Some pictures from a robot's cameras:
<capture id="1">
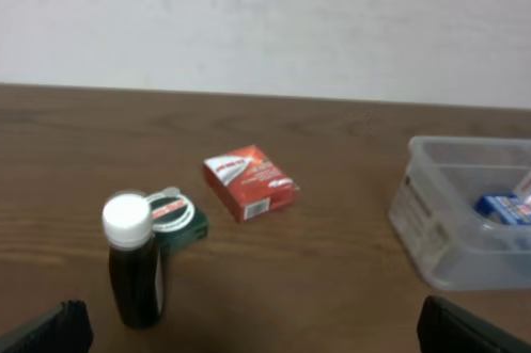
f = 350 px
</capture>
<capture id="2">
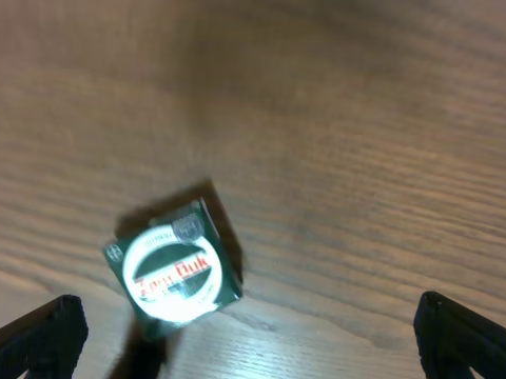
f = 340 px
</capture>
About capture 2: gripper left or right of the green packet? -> Right.
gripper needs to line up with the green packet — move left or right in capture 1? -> Left.
